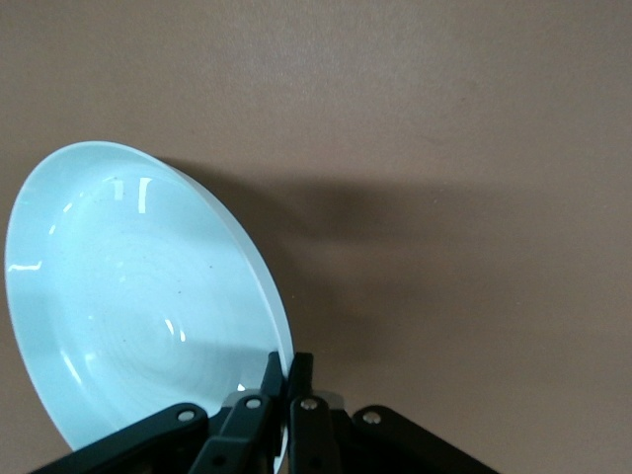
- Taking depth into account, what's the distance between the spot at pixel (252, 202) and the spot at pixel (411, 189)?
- 8.4 cm
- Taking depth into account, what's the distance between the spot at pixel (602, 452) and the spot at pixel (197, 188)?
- 28.4 cm
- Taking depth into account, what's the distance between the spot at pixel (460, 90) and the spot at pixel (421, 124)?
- 2.4 cm
